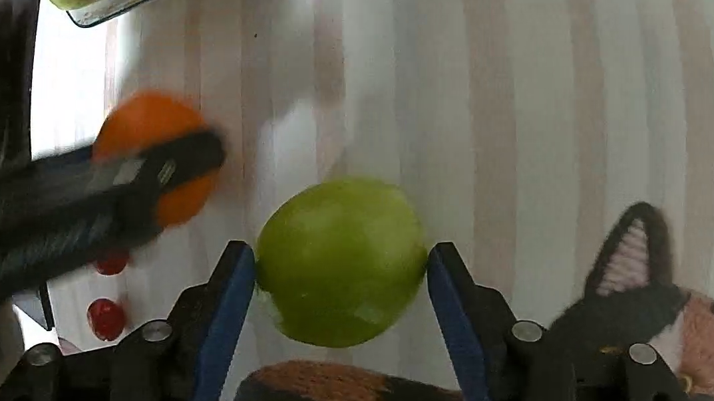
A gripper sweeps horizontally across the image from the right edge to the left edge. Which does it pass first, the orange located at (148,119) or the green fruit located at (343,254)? the green fruit
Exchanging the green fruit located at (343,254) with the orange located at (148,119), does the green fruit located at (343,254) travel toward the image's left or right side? left
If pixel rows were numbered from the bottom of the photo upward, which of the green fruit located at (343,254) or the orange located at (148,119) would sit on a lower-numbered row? the green fruit
